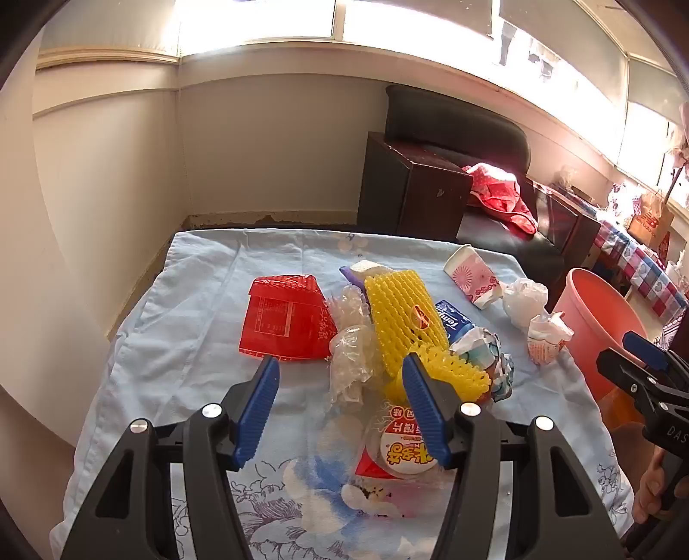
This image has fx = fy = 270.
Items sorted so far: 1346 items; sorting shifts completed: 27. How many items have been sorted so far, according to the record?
According to the record, 1346 items have been sorted so far.

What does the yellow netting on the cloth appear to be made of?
It appears to be made of soft plastic foam.

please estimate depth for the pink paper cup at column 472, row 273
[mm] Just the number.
304

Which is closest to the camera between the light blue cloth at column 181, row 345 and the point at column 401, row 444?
point at column 401, row 444

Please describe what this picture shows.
The picture shows assorted wrappers, plastic packaging, yellow foam netting and a paper cup on a light blue floral cloth, with gripper fingers in the foreground and a dark armchair and a pink bucket nearby.

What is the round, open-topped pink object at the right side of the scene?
It is a bucket or bin that appears to be plastic.

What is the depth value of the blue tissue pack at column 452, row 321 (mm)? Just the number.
238

